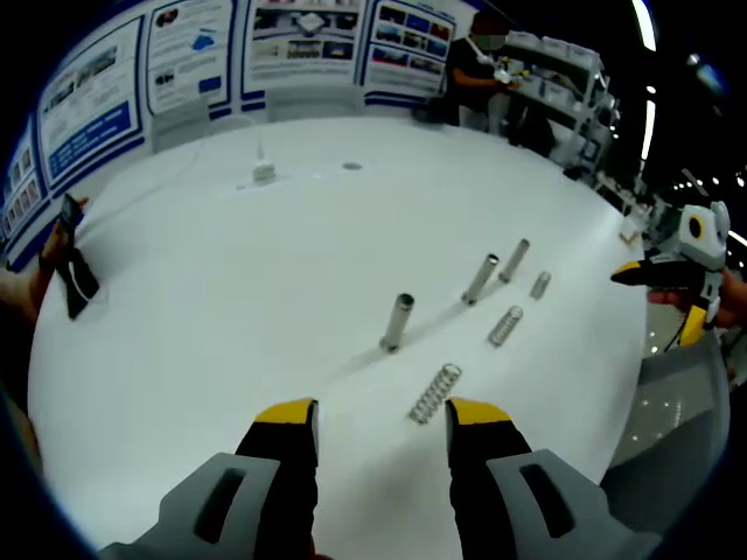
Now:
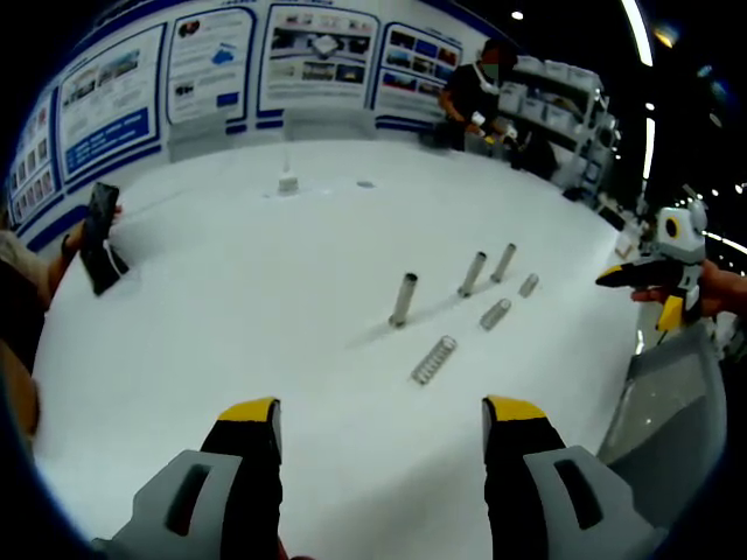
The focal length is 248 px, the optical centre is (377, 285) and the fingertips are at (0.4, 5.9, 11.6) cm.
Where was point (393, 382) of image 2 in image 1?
[387, 422]
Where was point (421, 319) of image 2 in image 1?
[419, 337]
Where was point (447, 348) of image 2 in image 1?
[451, 377]
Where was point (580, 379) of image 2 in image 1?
[593, 394]
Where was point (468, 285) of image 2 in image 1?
[474, 291]
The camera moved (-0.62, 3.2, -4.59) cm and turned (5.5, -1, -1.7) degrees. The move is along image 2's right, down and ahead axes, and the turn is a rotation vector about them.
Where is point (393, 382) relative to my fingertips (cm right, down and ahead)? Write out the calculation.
In image 1: (387, 422)
Lens distortion: too large to triangulate
Estimated depth: about 19.1 cm
Right of the camera: about 1.4 cm
Down from the camera: about 7.8 cm
From the fingertips = (right, down, depth) - fingertips = (1.4, 7.8, 19.1) - (0.4, 5.9, 11.6) = (1.0, 1.9, 7.5) cm
Would the fingertips close on that exact spot? no
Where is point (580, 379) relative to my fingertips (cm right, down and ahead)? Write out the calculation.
In image 1: (593, 394)
Lens distortion: too large to triangulate
Estimated depth: about 20.3 cm
Right of the camera: about 24.0 cm
Down from the camera: about 11.1 cm
From the fingertips = (right, down, depth) - fingertips = (24.0, 11.1, 20.3) - (0.4, 5.9, 11.6) = (23.6, 5.2, 8.7) cm
Would the fingertips close on that exact spot? no
